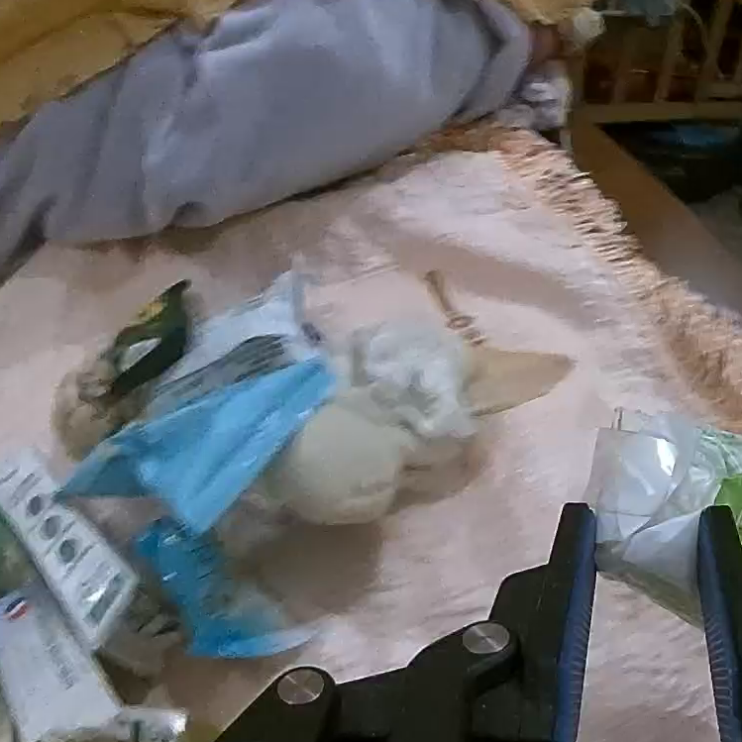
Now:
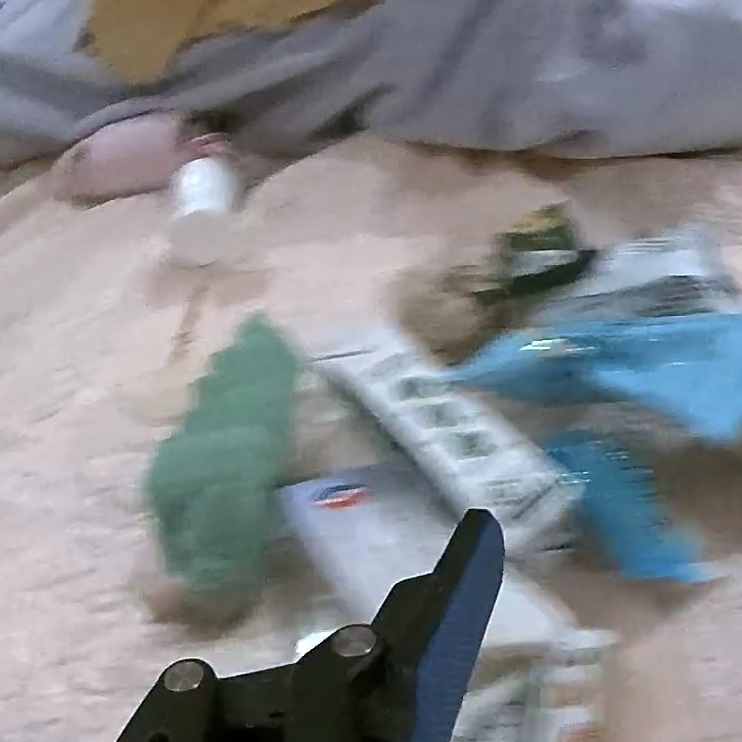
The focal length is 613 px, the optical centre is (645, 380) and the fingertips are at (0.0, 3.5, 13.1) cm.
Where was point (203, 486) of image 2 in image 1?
out of view
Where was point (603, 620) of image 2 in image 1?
[197, 697]
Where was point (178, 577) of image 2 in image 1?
out of view
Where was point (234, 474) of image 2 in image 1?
out of view
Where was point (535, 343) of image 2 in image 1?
[101, 447]
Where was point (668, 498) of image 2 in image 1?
[226, 575]
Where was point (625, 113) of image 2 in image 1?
[216, 176]
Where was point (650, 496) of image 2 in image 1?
[208, 576]
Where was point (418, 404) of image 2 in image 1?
[39, 520]
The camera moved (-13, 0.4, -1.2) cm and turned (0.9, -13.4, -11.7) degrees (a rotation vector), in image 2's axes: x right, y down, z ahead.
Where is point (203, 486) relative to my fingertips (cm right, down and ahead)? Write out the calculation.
Same point in image 1: out of view, so can't triangulate
Estimated depth ≈ 17.9 cm
Right of the camera ≈ -16.2 cm
Down from the camera ≈ 3.9 cm
Offset = (right, down, depth) - fingertips = (-16.2, 3.9, 17.9) - (0.0, 3.5, 13.1) = (-16.2, 0.4, 4.8) cm
Between the fingers? no
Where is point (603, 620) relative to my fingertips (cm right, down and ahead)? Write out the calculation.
Same point in image 1: (197, 697)
Lens distortion: too large to triangulate
Estimated depth ≈ 21.7 cm
Right of the camera ≈ -1.6 cm
Down from the camera ≈ 9.0 cm
Offset = (right, down, depth) - fingertips = (-1.6, 9.0, 21.7) - (0.0, 3.5, 13.1) = (-1.6, 5.5, 8.6) cm
Between the fingers? no
